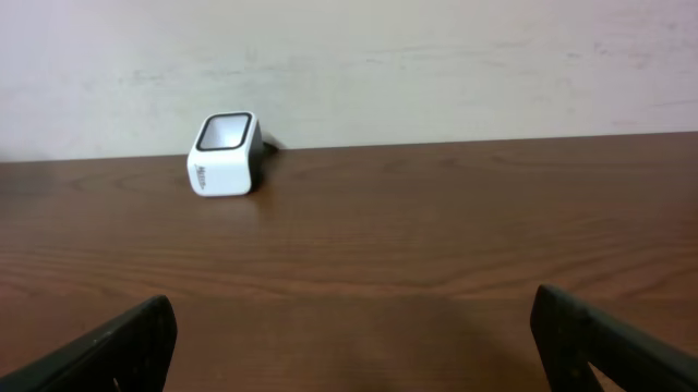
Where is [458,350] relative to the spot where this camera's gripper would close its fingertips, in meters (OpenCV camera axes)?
(0.086, 0.084, 0.174)

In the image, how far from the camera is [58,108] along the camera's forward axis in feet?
2.059

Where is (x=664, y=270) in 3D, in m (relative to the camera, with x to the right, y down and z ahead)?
(0.287, 0.069, 0.315)

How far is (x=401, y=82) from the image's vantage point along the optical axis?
0.542 metres

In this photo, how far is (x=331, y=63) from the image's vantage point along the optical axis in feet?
1.770

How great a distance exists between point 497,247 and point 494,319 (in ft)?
0.307

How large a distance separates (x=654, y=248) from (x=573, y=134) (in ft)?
0.884

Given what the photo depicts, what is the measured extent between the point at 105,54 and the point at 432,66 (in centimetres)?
52.3

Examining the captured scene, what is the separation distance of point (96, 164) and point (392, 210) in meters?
0.559

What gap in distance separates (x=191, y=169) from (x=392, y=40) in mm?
338

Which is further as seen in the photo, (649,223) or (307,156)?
(307,156)

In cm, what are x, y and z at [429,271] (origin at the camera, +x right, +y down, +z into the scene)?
(8.0, 7.5, 34.1)

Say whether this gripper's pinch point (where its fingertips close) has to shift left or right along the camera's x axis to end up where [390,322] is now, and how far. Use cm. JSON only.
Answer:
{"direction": "right", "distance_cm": 3.8}

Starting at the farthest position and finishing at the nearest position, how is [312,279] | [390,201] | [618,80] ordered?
[618,80], [390,201], [312,279]

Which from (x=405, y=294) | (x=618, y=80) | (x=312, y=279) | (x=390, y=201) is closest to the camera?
(x=405, y=294)

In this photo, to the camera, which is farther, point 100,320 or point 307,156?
point 307,156

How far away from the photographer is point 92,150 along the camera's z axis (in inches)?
26.21

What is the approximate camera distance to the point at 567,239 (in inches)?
14.27

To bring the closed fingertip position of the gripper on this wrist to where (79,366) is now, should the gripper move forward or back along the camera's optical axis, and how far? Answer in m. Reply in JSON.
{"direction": "back", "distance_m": 0.031}

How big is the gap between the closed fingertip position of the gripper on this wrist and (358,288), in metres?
0.244

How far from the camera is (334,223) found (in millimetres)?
422

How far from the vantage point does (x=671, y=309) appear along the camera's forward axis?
0.280m

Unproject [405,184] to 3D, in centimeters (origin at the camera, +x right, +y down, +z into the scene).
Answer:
(8.1, -1.4, 48.5)

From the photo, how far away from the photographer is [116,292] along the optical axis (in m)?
0.353

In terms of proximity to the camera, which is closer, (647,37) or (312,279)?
(312,279)

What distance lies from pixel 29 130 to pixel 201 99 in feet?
1.173

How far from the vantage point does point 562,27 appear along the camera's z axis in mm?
482
